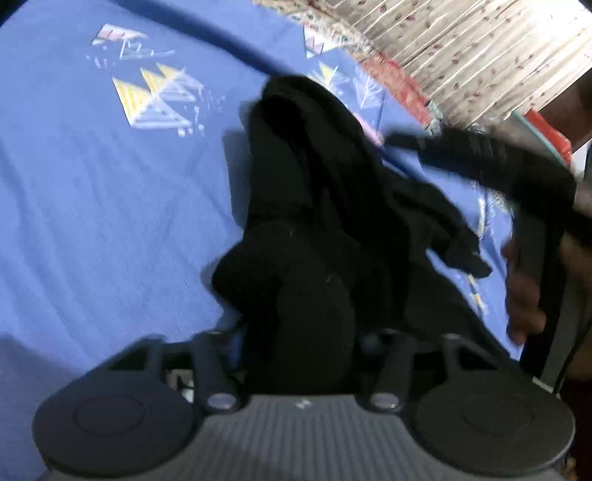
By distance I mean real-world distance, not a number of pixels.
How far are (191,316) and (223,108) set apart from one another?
0.706 feet

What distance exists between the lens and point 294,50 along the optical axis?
38.7cm

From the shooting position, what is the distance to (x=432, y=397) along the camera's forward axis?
5.6cm

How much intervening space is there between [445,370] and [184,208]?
0.161 m

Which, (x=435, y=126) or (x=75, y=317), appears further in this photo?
(x=435, y=126)

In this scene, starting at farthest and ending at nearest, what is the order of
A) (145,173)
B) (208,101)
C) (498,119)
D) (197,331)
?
1. (498,119)
2. (208,101)
3. (145,173)
4. (197,331)

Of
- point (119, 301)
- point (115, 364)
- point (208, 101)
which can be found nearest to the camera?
point (115, 364)

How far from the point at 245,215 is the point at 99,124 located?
131 millimetres

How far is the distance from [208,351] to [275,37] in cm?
49.8

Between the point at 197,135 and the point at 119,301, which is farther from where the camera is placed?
the point at 197,135

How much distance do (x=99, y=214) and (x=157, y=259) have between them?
1.69 inches

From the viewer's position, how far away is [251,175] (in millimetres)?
218

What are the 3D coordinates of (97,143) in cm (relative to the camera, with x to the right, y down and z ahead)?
(-13.3, -7.1, 13.0)

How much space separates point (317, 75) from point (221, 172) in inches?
13.25

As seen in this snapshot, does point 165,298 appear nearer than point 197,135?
Yes

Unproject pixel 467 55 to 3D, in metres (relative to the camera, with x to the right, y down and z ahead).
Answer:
(0.772, -0.928, 0.860)

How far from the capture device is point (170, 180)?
0.161 m

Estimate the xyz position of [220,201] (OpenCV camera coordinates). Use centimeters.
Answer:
(-5.7, -3.5, 18.3)

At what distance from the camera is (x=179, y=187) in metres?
0.164

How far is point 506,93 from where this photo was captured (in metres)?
0.927

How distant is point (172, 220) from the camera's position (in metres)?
0.150

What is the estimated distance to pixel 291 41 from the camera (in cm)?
38.6

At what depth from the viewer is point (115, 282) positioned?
0.110 m
